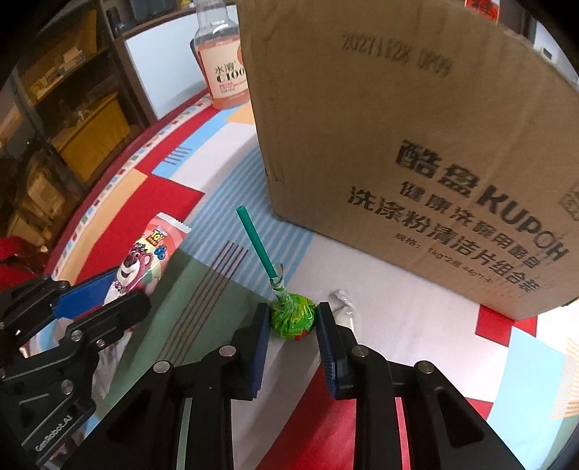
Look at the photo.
<question>How much extra depth does the small white wrapped sweet at (344, 311) have over the cardboard box at (416, 145)? Use millimetres. Format: JSON</question>
<answer>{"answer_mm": 71}</answer>
<question>What is the distance between the camera and the tablecloth at (416, 325)? Use millimetres. Format: JSON</question>
<answer>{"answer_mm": 125}</answer>
<question>Where along the depth axis is the lollipop at (292, 320), counting from the camera? Use millimetres. Format: JSON</question>
<answer>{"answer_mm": 113}</answer>
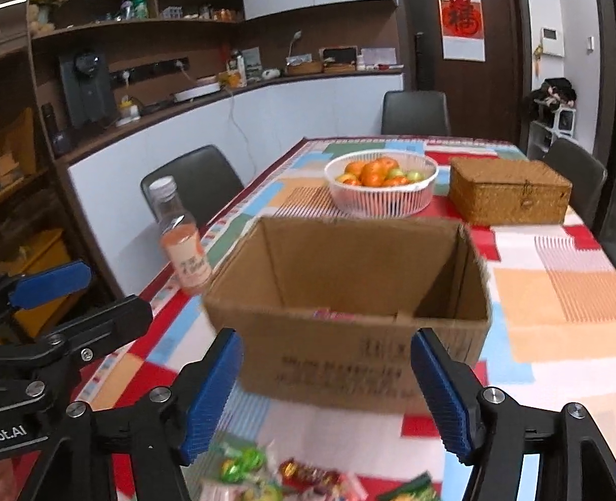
<question>How much extra depth does the spot at (491, 126) have over the open cardboard box at (352, 305)? Use millimetres. Format: JSON</question>
<answer>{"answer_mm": 1626}</answer>
<question>What is the distance between the camera and the wicker box at (509, 190)? Use millimetres. Format: JSON</question>
<answer>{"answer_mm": 493}</answer>
<question>Where along the depth axis is the spot at (527, 425), counting from the camera? Use millimetres. Format: JSON</question>
<answer>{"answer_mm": 60}</answer>
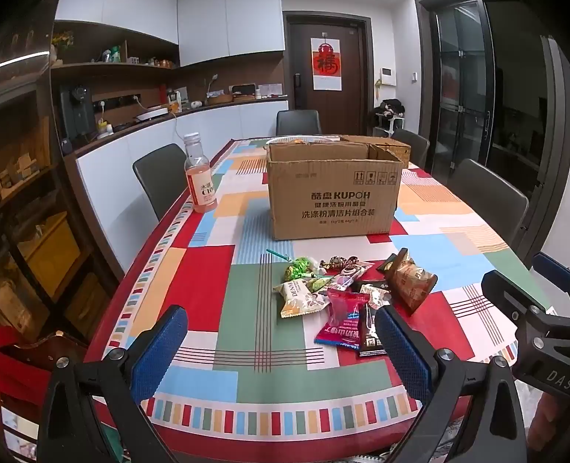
<question>How much extra depth does the spot at (438, 229) have over the open cardboard box at (334, 192)? Use millimetres. Format: JSON</question>
<answer>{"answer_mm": 66}</answer>
<question>What is the distance between the camera and the pink drink bottle at (200, 176)? Use millimetres. Format: JSON</question>
<answer>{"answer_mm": 487}</answer>
<question>Where along the depth axis is the spot at (297, 317), counting from the camera? Use millimetres. Format: JSON</question>
<answer>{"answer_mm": 281}</answer>
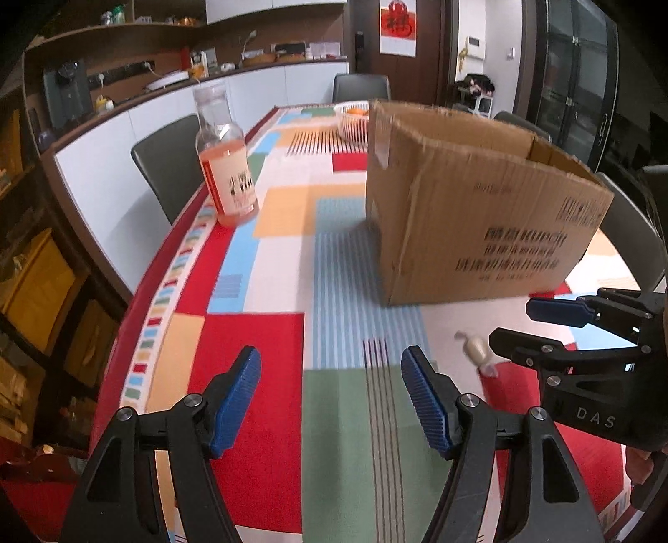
<question>How much extra depth does the spot at (129, 298) have over the white slatted basket at (351, 123)? Use millimetres. Format: JSON</question>
<answer>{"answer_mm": 306}</answer>
<question>What is the distance between the camera and the bench at (259, 318)? Use millimetres. Format: JSON</question>
<answer>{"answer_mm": 228}</answer>
<question>Where along the depth axis is the spot at (432, 464), counting from the camera? Use millimetres. Format: JSON</question>
<answer>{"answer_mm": 140}</answer>
